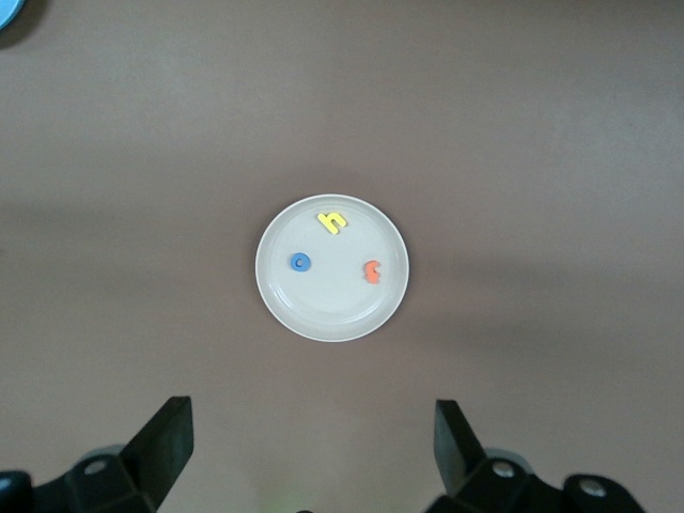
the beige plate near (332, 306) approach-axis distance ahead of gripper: 40.2 centimeters
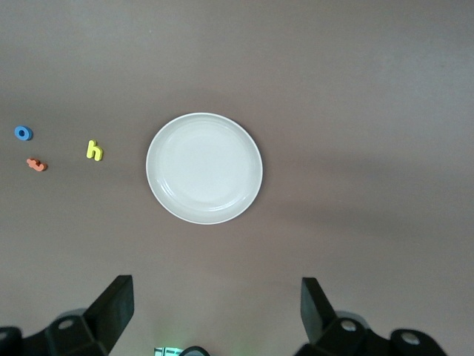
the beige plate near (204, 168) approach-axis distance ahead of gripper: 35.1 centimeters
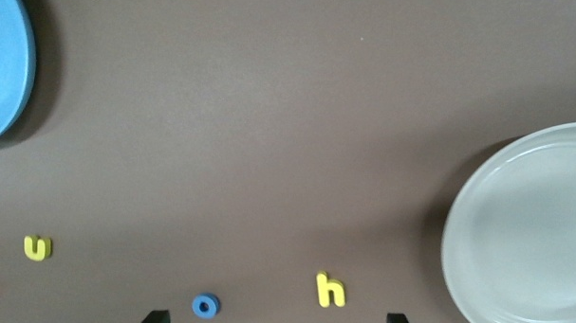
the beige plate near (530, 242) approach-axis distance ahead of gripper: 14.5 centimeters
